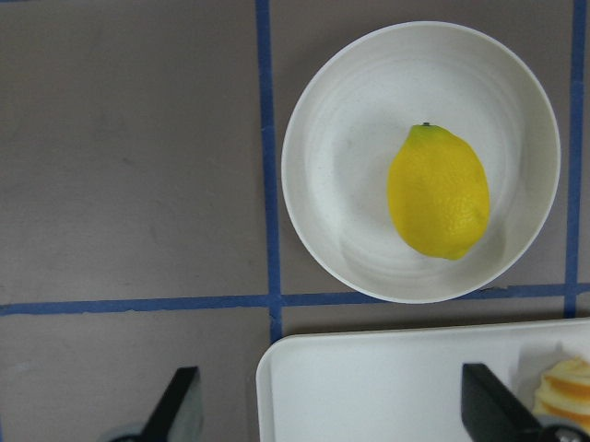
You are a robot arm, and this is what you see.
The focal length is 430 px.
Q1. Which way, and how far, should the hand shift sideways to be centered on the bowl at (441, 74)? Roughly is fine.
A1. Right: 0.09 m

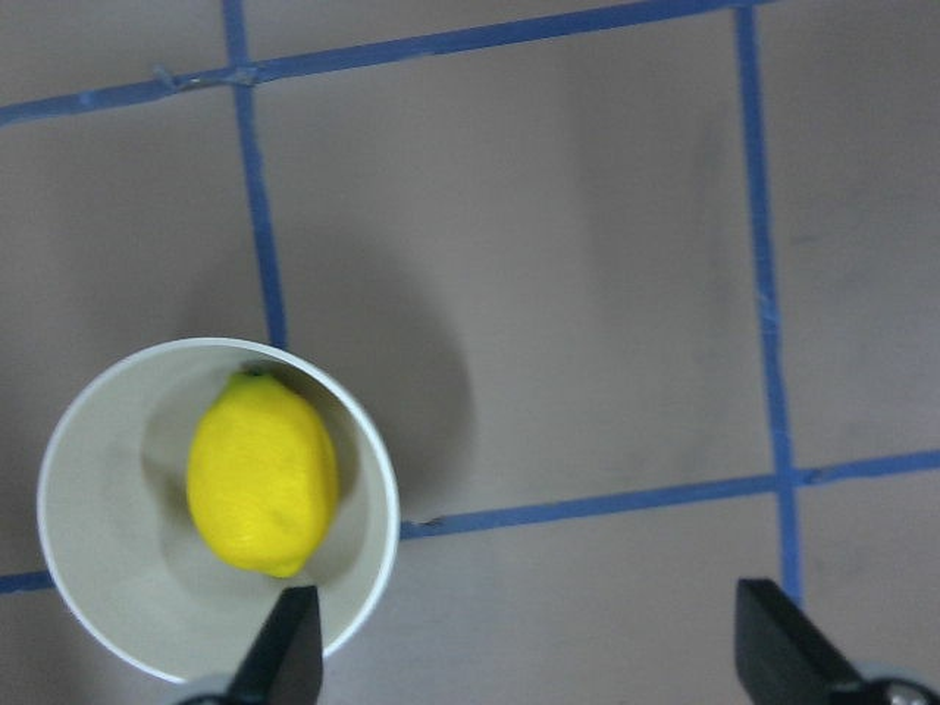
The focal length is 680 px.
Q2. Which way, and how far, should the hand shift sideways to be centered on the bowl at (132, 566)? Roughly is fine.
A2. Left: 0.17 m

